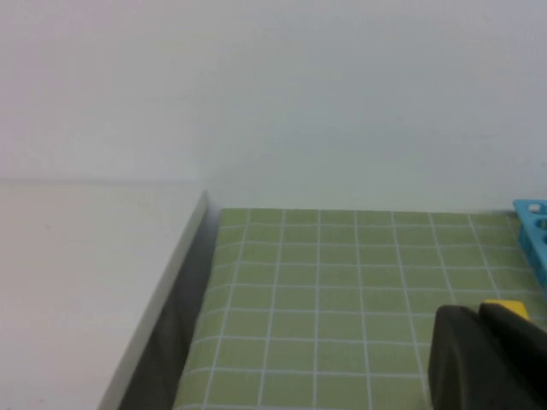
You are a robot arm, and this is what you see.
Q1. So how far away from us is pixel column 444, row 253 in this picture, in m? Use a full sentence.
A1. The camera sees pixel column 444, row 253 at a depth of 0.651 meters.

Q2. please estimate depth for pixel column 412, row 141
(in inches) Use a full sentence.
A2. In this image, the depth of pixel column 412, row 141 is roughly 26.7 inches.

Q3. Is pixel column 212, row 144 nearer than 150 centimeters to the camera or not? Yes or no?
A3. Yes.

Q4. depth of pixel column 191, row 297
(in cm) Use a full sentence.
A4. From where the picture was taken, pixel column 191, row 297 is about 81.1 centimeters away.

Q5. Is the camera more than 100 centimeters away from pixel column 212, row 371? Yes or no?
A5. No.

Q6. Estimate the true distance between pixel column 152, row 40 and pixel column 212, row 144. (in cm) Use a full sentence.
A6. A string stretched from pixel column 152, row 40 to pixel column 212, row 144 would measure 15.3 centimeters.

